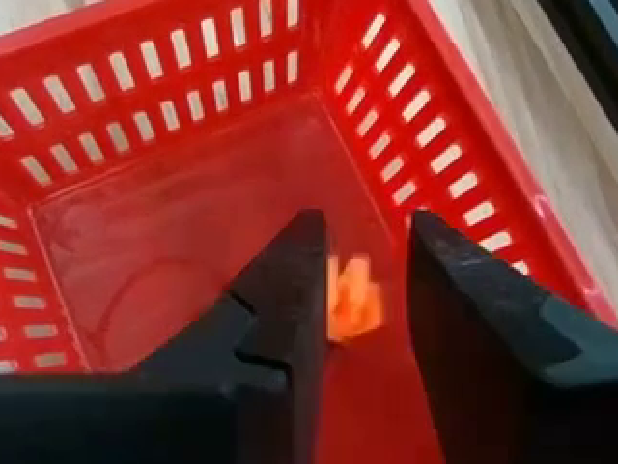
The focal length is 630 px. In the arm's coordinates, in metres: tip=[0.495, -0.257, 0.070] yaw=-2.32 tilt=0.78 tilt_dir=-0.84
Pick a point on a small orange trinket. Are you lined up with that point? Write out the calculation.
Small orange trinket: at (354, 296)
Going straight down, the gripper lands at: (339, 303)
Gap right in the picture: about 0.004 m
Gap up in the picture: about 0.002 m
Picture right, in the arm's axes = (cos(yaw), sin(yaw)) = (cos(-2.32), sin(-2.32)) = (-0.681, -0.732)
Picture up, in the arm's axes = (-sin(yaw), cos(yaw)) = (0.732, -0.681)
Move = gap right * picture right + gap up * picture up = 0.004 * (-0.681, -0.732) + 0.002 * (0.732, -0.681) = (-0.001, -0.004) m
New position = tip + move = (0.495, -0.257) + (-0.001, -0.004) = (0.494, -0.261) m
Distance to move = sqrt((-0.001)^2 + (-0.004)^2) = 0.004 m
Lined up (within 0.02 m)? 0.004 < 0.02, so yes
